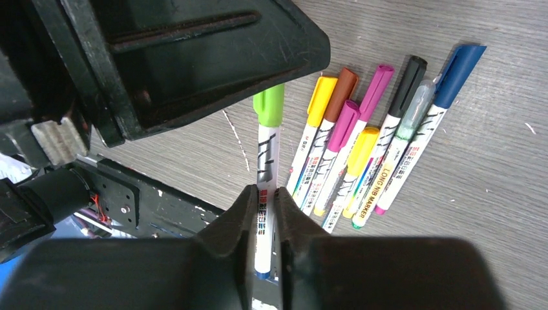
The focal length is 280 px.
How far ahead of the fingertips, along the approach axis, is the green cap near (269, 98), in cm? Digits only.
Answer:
0.9
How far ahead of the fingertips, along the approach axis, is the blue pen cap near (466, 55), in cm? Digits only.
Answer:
7.7
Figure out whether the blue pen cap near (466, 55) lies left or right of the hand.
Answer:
right
